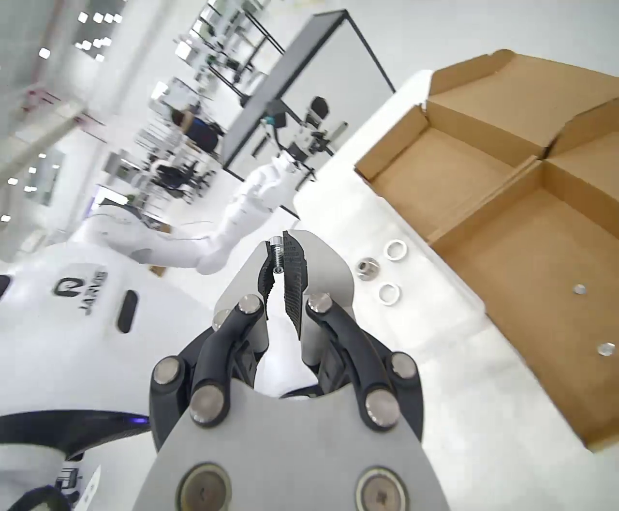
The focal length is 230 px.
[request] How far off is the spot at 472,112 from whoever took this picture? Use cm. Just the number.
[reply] 44.1
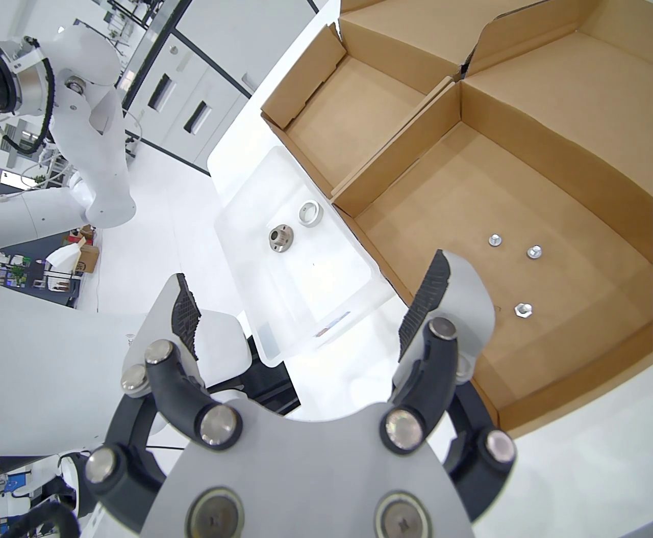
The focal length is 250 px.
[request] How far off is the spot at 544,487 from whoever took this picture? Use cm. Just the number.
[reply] 20.4
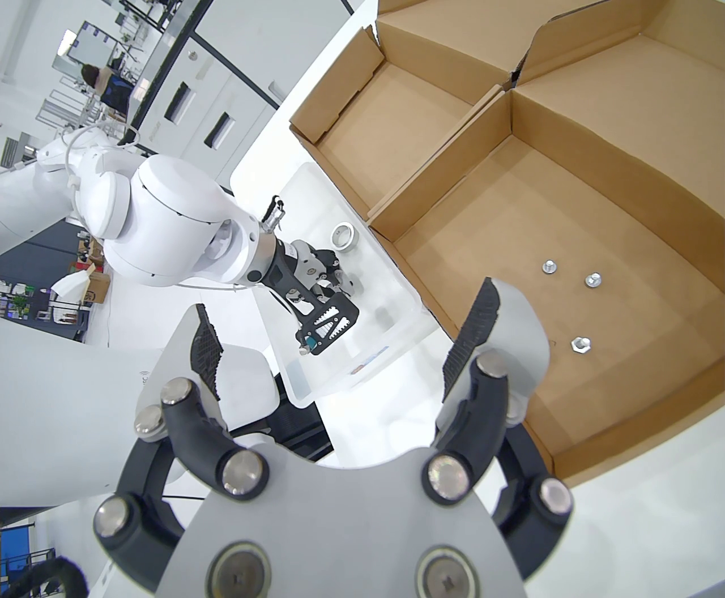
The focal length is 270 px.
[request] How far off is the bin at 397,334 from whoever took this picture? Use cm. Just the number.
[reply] 29.4
